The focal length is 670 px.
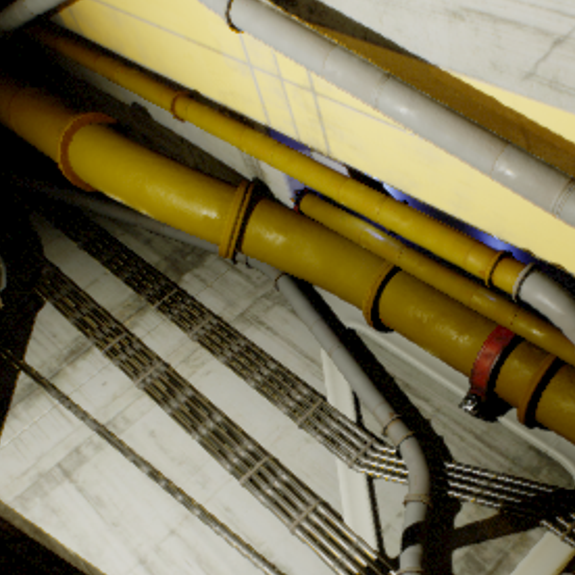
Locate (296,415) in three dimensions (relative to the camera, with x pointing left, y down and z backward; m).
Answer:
(-0.12, 1.48, -7.50)

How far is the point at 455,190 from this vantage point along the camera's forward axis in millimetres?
5629

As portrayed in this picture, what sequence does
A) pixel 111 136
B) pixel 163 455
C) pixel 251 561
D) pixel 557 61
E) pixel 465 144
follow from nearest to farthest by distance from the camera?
pixel 557 61, pixel 465 144, pixel 251 561, pixel 163 455, pixel 111 136

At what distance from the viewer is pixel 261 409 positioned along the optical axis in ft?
25.9

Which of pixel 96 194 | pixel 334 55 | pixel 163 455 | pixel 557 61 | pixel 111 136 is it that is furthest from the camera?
pixel 96 194

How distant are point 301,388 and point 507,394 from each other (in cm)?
245

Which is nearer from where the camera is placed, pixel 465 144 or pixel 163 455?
pixel 465 144

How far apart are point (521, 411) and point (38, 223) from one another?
8651mm

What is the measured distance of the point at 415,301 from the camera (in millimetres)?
7211

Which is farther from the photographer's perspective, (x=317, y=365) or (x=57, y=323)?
(x=57, y=323)

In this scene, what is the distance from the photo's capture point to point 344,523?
6405 mm

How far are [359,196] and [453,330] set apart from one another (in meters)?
1.75

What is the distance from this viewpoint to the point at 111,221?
11.3 metres

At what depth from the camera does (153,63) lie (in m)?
8.94

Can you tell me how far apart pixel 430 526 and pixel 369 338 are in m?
2.62

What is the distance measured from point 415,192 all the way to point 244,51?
7.33 ft

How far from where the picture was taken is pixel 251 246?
831cm

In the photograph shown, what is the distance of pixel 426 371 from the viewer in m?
7.54

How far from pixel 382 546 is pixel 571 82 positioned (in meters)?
4.42

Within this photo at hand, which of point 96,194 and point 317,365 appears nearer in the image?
point 317,365

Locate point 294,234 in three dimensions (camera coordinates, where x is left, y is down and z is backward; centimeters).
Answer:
(-12, -57, -813)

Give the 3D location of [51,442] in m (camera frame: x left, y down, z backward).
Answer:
(2.88, 1.96, -8.41)

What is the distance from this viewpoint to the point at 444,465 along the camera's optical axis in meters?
6.55
